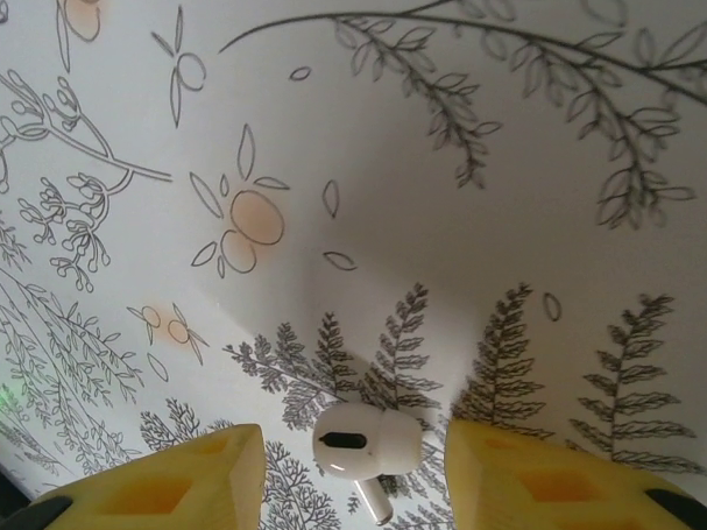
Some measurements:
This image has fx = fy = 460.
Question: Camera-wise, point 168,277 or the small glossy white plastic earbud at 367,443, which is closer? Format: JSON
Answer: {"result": "small glossy white plastic earbud at 367,443"}

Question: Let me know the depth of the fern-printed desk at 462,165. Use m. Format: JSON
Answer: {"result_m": 0.074}

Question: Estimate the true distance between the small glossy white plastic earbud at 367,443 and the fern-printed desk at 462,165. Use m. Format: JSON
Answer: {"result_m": 0.056}

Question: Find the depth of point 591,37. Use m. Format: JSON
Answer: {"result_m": 0.061}

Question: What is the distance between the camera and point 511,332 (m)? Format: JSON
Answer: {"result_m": 0.081}

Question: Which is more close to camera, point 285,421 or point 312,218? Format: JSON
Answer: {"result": "point 312,218"}

